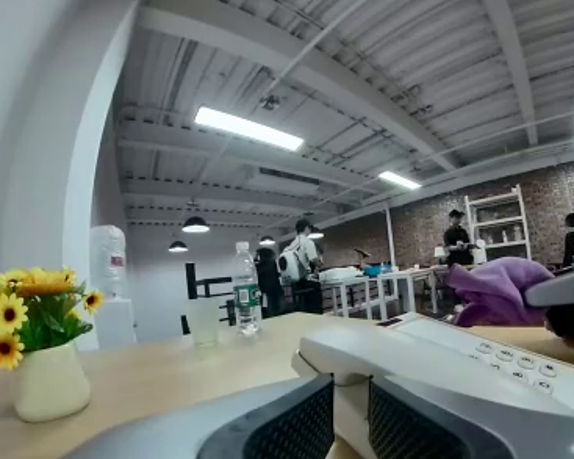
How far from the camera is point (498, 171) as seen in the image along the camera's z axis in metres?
3.10

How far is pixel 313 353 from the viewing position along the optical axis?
155mm

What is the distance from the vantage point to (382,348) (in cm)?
11.6

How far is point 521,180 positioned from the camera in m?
2.77

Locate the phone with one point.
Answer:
(477,359)

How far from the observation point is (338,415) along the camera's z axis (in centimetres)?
13.3

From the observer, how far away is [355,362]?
0.11m

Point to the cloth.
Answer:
(501, 290)

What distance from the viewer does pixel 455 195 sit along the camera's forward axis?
3.70 m
